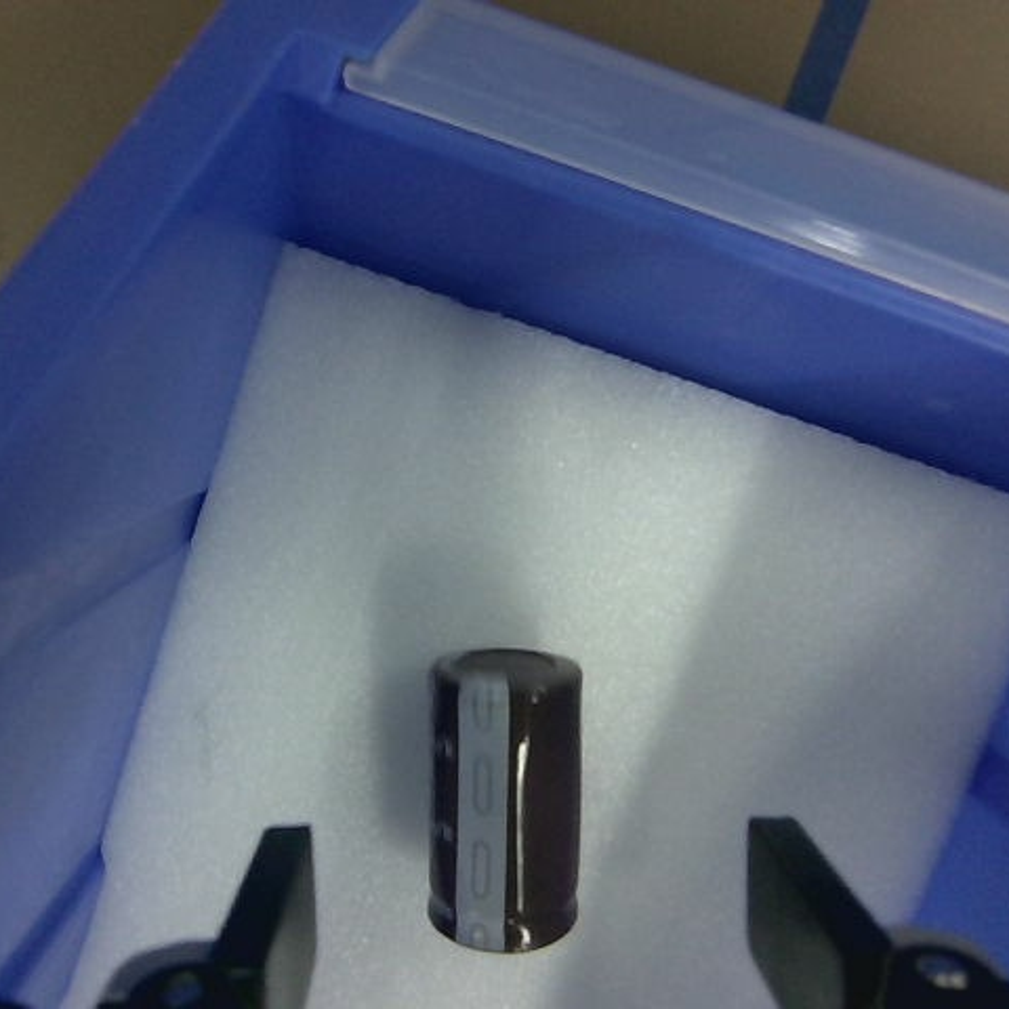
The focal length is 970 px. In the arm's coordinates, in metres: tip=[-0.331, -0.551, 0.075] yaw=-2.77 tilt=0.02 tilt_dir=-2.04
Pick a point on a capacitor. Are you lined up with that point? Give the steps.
Capacitor: at (503, 703)
Where the gripper would land: (516, 803)
Error right in the picture ~ -0.002 m
Error up in the picture ~ 0.020 m
Picture right, in the arm's axes = (cos(yaw), sin(yaw)) = (cos(-2.77), sin(-2.77)) = (-0.932, -0.363)
Picture up, in the arm's axes = (-sin(yaw), cos(yaw)) = (0.363, -0.932)
Move = error right * picture right + error up * picture up = -0.002 * (-0.932, -0.363) + 0.020 * (0.363, -0.932) = (0.009, -0.018) m
Target = tip + move = (-0.331, -0.551) + (0.009, -0.018) = (-0.322, -0.569) m
Distance to move = sqrt(0.009**2 + (-0.018)**2) = 0.02012 m
Lined up (within 0.02 m)? 0.02012 >= 0.02, so no
